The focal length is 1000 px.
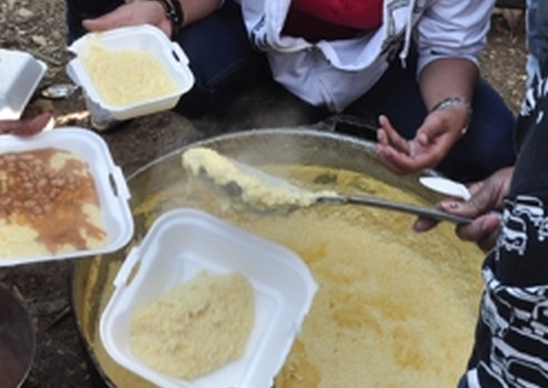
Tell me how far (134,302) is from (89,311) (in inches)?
9.0

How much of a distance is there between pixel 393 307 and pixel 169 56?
1009 mm

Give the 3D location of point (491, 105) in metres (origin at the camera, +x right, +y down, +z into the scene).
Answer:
(0.70, -0.29, 3.27)

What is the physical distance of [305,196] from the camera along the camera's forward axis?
2482 mm

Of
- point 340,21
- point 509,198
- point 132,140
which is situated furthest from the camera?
point 132,140

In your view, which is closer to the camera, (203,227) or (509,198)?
(509,198)

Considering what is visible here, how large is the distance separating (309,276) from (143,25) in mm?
950

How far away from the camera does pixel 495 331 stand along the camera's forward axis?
1304mm

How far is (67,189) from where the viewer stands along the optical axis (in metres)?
2.58

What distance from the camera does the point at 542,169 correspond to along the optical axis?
112 centimetres

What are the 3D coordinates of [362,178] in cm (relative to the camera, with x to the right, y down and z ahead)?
(27, -5, 308)

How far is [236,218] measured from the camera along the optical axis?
2898 millimetres

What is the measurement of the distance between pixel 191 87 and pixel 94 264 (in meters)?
0.71

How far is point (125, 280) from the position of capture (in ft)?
8.29

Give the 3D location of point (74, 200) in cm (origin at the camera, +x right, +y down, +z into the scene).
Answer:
(-52, 2, 257)

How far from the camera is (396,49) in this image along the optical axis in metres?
3.18

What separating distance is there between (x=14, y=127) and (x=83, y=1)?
3.75ft

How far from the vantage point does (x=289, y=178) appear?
3.07 m

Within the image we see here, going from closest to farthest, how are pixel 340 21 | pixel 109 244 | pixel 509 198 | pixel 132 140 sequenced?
pixel 509 198 → pixel 109 244 → pixel 340 21 → pixel 132 140

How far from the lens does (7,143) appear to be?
264cm

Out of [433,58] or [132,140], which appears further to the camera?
[132,140]

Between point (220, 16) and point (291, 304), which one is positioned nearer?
point (291, 304)

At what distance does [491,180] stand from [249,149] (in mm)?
751
